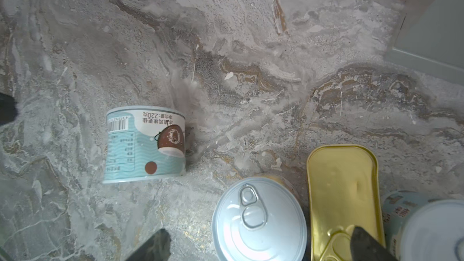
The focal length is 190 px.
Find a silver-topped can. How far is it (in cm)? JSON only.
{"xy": [258, 222], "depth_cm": 15.2}
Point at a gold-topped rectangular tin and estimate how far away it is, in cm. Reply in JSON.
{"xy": [341, 167], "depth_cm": 15.7}
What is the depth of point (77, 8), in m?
0.312
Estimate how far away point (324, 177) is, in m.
0.159
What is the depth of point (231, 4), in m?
0.258
